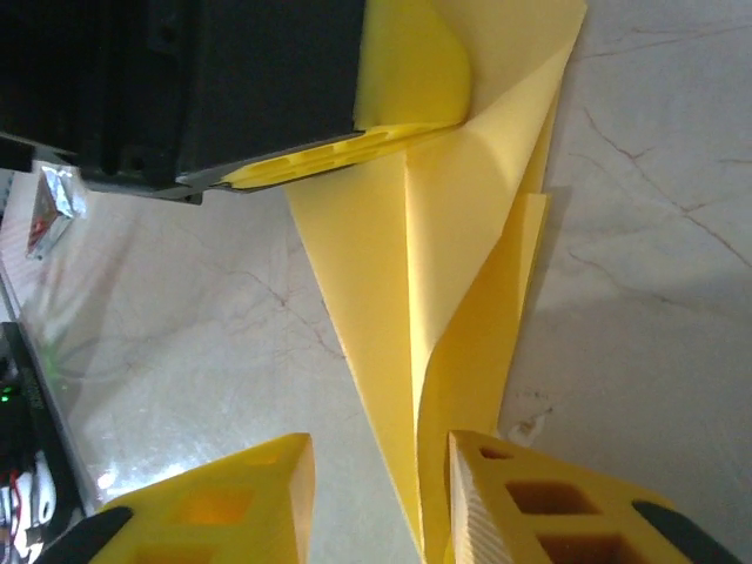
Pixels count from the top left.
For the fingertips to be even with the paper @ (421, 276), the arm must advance 38mm.
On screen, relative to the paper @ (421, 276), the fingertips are lower.
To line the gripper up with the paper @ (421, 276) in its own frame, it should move 11mm right and 22mm up.
